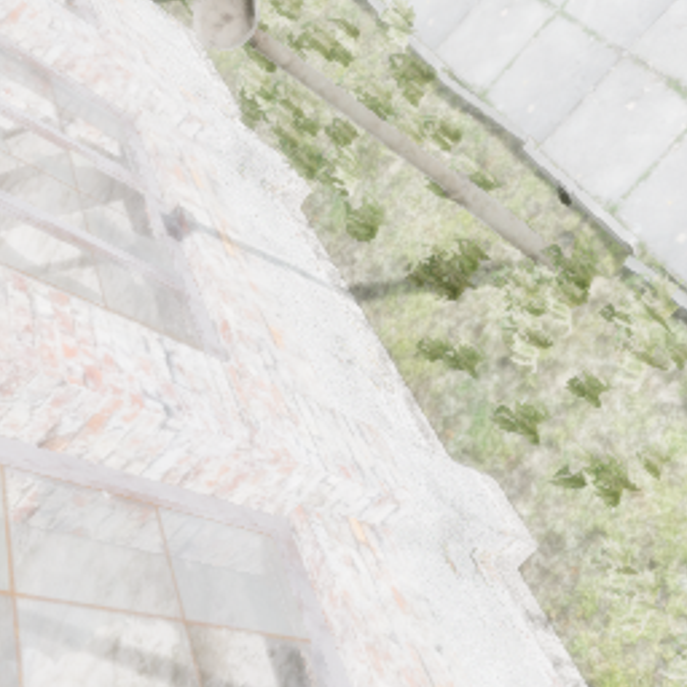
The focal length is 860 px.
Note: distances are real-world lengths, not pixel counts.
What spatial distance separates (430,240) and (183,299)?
7.95 ft

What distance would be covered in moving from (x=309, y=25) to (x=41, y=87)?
310 centimetres

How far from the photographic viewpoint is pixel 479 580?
4979mm

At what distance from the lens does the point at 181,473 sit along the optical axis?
3.86 meters

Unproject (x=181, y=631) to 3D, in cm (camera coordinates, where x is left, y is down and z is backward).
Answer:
(96, 176, -567)

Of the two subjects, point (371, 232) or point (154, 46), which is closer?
point (371, 232)

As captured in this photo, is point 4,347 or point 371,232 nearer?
point 4,347

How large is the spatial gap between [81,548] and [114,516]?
3.16m

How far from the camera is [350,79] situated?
8.86 m

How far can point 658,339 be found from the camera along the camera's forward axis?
5.31m

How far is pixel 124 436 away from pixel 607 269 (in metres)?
3.41

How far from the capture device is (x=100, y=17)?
8.98 meters

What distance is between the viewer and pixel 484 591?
492cm

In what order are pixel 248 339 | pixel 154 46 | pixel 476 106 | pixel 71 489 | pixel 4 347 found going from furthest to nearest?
pixel 154 46
pixel 476 106
pixel 248 339
pixel 71 489
pixel 4 347

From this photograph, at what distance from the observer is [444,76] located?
24.8ft

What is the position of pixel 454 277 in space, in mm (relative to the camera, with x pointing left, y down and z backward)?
(-893, -530, -6545)

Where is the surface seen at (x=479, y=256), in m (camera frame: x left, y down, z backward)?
(-1.09, -0.70, -6.58)

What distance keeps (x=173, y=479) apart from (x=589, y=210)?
3.54 meters

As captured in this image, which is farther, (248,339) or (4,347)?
(248,339)

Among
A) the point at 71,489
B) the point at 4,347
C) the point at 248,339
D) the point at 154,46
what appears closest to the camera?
the point at 4,347

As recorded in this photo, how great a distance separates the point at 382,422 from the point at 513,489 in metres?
0.98

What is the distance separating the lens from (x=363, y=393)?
5.96 m

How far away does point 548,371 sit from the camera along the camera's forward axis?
229 inches
